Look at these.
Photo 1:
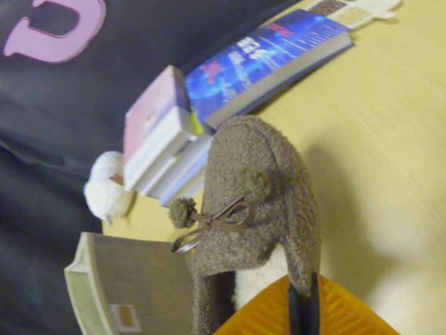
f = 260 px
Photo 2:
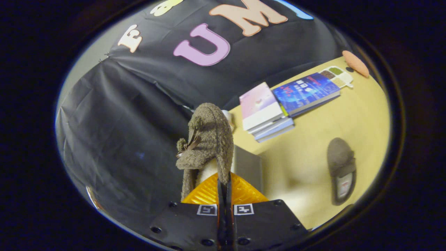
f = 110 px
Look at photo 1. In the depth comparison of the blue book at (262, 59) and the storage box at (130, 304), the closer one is the storage box.
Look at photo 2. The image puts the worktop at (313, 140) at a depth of 11.1 in.
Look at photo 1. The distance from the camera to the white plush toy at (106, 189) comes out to 20.7 in.
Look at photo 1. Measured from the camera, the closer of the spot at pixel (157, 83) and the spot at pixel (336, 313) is the spot at pixel (336, 313).
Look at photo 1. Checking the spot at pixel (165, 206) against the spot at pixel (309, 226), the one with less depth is the spot at pixel (309, 226).
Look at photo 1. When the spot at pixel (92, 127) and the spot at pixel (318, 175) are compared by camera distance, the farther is the spot at pixel (92, 127).
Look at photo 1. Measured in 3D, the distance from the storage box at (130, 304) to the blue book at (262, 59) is 16.1 in.
